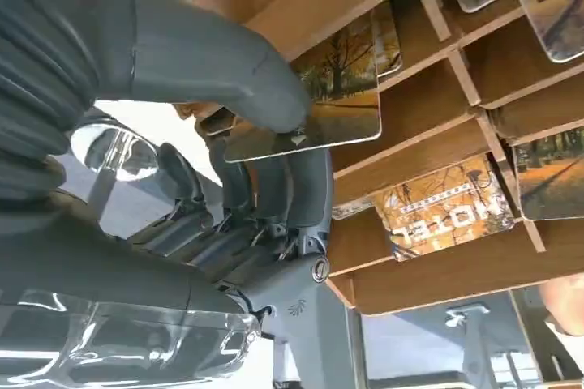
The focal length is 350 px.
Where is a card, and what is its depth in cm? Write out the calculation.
Pixel: (447, 208)
Edge pixels: (388, 231), (501, 189)
Span in the image = sqrt((501 - 388)**2 + (231 - 189)**2) = 121 px
Real span ~ 5.1 cm
Depth = focal length * real span / span in the image = 350 * 5.1 / 121 = 14.8 cm
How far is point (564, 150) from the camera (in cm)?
13.0
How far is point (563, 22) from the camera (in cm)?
9.5
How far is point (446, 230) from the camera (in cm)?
15.6
